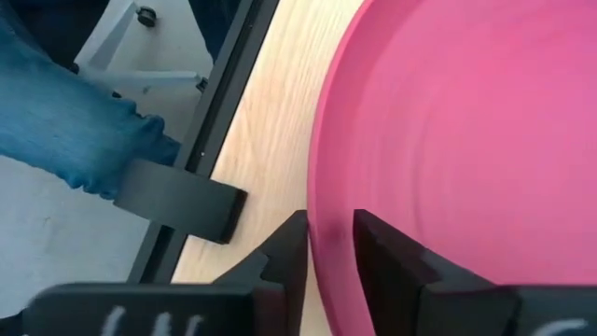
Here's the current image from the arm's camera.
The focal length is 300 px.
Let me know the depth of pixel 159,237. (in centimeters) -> 13.6 centimeters.
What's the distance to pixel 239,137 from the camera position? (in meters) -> Looks like 0.143 meters.
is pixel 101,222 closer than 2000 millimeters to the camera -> Yes
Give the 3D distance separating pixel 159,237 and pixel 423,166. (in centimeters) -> About 11.8 centimeters, straight-line.
